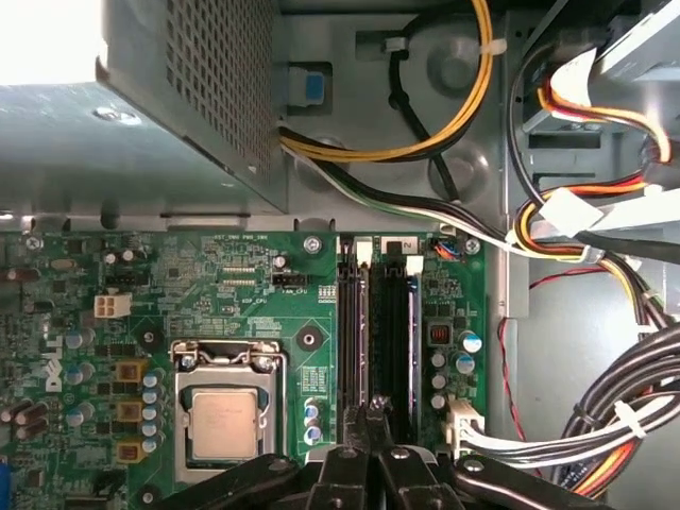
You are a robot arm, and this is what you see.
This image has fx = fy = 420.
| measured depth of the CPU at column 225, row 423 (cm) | 18.8 |
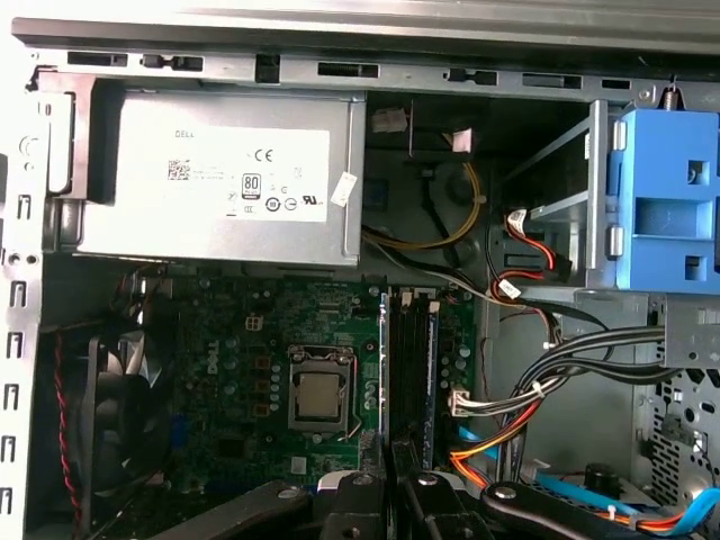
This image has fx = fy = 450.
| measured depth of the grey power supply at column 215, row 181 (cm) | 20.6 |
